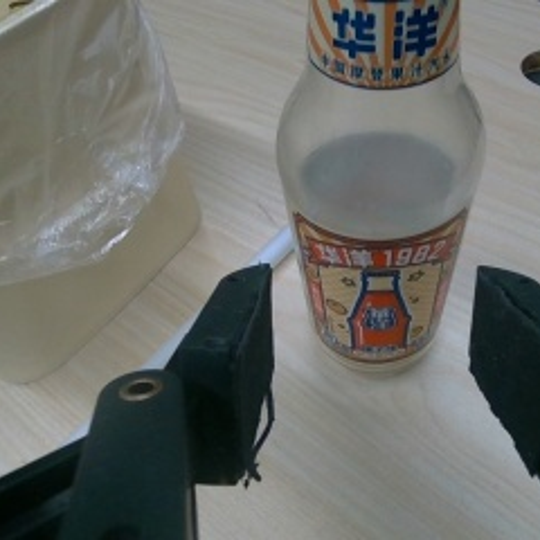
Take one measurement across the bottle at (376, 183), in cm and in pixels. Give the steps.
Real size ~ 5.6 cm
Opposite edges: (282, 183), (475, 183)
Size in pixels = 475 - 282 = 193 px
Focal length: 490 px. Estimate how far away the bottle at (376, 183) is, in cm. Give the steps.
Depth = focal length * real size / size in pixels = 490 * 5.6 / 193 = 14.2 cm
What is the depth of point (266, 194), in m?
0.30
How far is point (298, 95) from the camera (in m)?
0.13
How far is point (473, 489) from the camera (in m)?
0.20
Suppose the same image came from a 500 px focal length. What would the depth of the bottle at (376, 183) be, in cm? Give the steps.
Depth = focal length * real size / size in pixels = 500 * 5.6 / 193 = 14.5 cm
